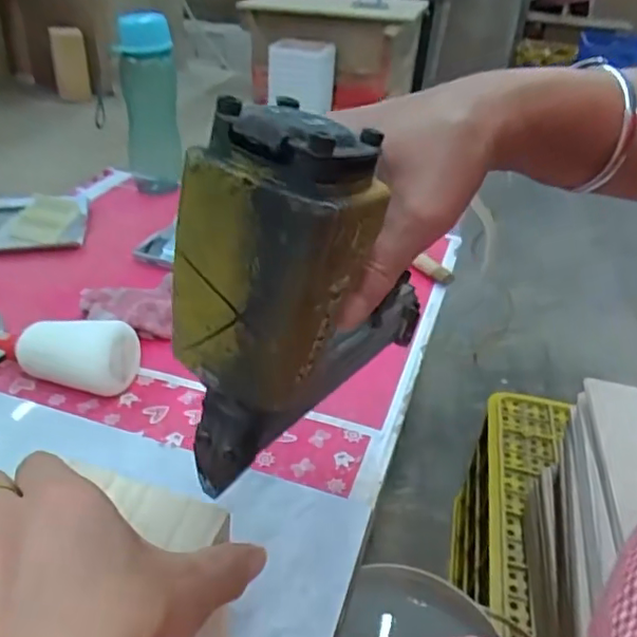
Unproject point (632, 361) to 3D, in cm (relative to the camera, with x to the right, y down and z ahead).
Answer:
(98.6, 13.6, 191.3)

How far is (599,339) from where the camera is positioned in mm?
1952

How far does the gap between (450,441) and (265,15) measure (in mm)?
1047

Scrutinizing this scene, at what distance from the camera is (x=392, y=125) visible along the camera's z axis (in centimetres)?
26.7

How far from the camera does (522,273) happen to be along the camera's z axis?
1955 millimetres

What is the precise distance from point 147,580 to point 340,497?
26.0cm

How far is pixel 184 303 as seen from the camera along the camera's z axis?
0.733 ft

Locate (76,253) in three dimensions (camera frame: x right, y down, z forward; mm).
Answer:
(-302, -82, 750)

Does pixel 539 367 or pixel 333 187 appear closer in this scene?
pixel 333 187

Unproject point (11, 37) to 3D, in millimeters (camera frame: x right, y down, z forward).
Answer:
(-647, -592, 1265)

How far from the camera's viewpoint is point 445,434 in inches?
58.83

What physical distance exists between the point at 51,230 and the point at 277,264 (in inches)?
26.90

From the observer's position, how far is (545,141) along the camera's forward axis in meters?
0.284

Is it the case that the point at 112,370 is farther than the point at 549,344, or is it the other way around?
the point at 549,344

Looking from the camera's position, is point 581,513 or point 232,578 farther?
point 581,513

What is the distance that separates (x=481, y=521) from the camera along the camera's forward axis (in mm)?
1022

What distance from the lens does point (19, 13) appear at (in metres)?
1.231

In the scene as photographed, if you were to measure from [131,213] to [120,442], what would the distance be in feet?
1.540

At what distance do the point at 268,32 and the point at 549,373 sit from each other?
1207mm

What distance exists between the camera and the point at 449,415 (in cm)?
154.4

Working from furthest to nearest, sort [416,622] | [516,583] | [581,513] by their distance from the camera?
[516,583] > [416,622] > [581,513]

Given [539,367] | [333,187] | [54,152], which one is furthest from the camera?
[539,367]

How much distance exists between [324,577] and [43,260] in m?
0.525
